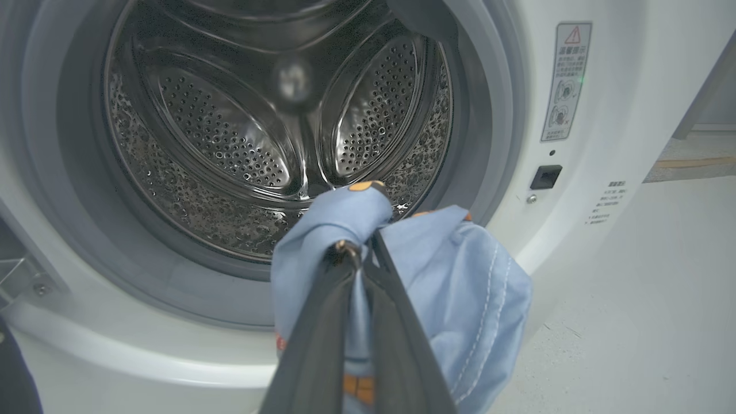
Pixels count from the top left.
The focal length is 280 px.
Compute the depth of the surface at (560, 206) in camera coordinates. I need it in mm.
256
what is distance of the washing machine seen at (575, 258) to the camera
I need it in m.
0.290
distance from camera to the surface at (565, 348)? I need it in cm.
60.8
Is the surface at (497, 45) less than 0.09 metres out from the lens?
Nope
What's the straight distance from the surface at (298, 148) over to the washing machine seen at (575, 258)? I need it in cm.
46.3
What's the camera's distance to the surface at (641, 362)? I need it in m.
0.585
